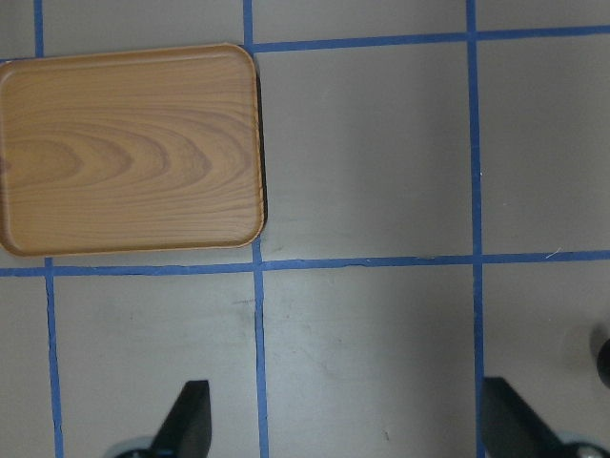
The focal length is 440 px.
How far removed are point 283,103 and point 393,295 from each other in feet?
0.80

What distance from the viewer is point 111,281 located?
502 millimetres

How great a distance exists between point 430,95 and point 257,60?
19.2cm

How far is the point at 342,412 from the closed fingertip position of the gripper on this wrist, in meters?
0.37

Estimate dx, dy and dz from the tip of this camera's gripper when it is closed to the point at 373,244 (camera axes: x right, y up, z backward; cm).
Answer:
(5.9, 4.0, -32.6)

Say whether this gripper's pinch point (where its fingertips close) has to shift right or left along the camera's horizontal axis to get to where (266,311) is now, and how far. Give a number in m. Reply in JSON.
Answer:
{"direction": "left", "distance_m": 0.060}

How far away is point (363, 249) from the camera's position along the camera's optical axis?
0.49 m

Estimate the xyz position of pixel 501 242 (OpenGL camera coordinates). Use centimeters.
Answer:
(20.9, -1.6, -47.9)

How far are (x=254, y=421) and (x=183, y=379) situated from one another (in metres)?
0.09

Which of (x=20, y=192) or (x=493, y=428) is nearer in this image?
(x=493, y=428)

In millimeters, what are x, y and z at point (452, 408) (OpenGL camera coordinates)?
(158, -200, -488)

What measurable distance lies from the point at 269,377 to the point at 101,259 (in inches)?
9.17

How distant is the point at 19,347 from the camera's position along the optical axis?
51.0 cm

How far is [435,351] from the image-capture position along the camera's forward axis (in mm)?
487

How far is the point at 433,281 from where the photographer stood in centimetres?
48.4

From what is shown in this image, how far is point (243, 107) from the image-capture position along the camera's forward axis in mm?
484

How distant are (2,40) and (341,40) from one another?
38.7cm

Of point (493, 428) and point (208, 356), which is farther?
point (208, 356)

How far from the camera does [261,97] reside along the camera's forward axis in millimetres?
486

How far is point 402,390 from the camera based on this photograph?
49.0 centimetres

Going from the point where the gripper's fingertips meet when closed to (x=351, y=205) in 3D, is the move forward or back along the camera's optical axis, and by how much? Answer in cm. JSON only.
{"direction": "forward", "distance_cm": 32.5}

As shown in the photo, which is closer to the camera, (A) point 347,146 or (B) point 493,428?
(B) point 493,428

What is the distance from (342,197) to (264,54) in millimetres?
178

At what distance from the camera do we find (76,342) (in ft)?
1.66

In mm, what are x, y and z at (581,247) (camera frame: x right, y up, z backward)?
(294, -21, -475)
